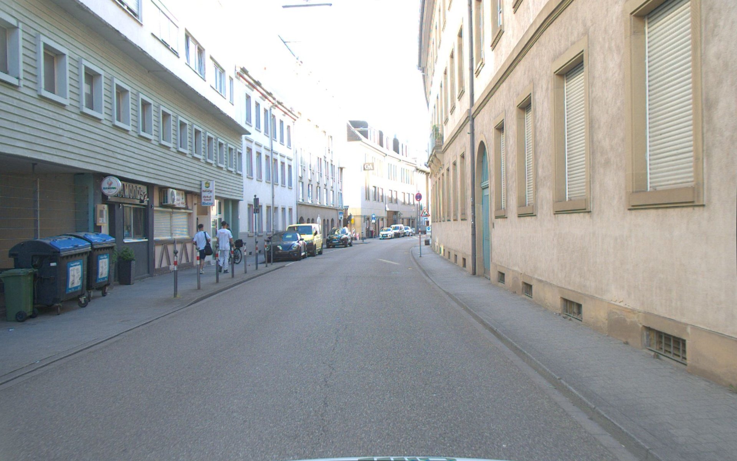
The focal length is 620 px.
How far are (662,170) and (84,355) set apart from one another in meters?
7.51

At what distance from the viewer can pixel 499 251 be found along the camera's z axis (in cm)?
1587

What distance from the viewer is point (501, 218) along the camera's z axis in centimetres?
1556

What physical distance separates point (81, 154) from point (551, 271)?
36.0 ft

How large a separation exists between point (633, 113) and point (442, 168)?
23715mm

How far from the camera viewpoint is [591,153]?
28.8ft

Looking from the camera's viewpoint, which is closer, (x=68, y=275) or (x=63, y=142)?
(x=68, y=275)

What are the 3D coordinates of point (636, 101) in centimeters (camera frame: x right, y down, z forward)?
(314, -143, 743)

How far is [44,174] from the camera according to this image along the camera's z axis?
16.2m

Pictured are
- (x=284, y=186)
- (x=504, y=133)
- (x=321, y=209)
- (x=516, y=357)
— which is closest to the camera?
(x=516, y=357)

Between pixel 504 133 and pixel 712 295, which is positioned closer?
pixel 712 295

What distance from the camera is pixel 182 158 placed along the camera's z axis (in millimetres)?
22783

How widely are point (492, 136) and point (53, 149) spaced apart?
34.9 feet

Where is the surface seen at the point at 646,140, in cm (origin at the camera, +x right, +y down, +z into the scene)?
(325, -99, 742)

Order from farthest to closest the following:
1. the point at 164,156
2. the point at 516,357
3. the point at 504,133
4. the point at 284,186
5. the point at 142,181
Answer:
the point at 284,186 → the point at 164,156 → the point at 142,181 → the point at 504,133 → the point at 516,357

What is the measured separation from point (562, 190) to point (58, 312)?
10095mm

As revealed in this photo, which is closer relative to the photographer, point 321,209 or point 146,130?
point 146,130

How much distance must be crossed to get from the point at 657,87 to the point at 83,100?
12.7 metres

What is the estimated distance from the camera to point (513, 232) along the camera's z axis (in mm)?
14150

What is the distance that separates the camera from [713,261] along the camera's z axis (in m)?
5.92

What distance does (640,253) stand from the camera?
24.4ft

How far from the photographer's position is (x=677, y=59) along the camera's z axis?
6868 millimetres

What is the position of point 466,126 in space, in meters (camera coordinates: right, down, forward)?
(3.13, -3.24, 21.09)
